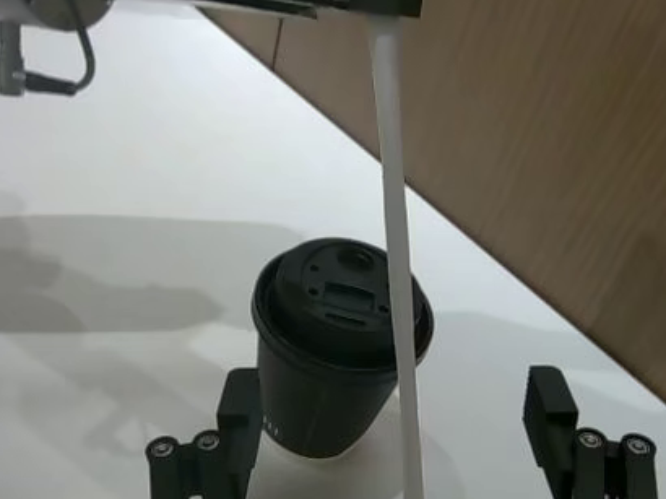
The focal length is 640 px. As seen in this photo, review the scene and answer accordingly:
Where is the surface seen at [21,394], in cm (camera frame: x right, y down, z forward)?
(-16.5, 7.7, 34.1)

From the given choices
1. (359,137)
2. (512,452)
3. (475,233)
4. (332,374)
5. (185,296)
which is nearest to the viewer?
(332,374)

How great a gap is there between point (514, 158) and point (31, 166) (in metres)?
0.37

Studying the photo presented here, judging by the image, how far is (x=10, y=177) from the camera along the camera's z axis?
18.56 inches

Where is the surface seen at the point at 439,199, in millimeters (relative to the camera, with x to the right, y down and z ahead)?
(96, -45, 576)

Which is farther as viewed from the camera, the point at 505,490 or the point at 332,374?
the point at 505,490

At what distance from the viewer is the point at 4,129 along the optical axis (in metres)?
0.52

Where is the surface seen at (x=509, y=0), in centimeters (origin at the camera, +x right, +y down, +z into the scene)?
(13.1, -18.5, 47.0)

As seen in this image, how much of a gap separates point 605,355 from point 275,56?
474 mm

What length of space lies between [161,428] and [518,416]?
22.1cm

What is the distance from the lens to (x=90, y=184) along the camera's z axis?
19.08 inches

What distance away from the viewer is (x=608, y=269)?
1.506 feet

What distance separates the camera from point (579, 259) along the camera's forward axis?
477 mm

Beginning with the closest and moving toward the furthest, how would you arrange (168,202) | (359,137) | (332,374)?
(332,374)
(168,202)
(359,137)

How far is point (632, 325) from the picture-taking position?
45.5 centimetres

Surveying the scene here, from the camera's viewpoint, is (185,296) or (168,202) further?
(168,202)

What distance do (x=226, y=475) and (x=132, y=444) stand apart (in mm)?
208

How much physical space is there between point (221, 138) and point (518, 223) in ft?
0.88

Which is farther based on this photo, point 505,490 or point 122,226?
point 122,226

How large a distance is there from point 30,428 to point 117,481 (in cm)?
5.5

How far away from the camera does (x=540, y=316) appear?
48.7 centimetres

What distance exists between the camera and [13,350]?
0.36 m

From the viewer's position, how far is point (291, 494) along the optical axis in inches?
13.00
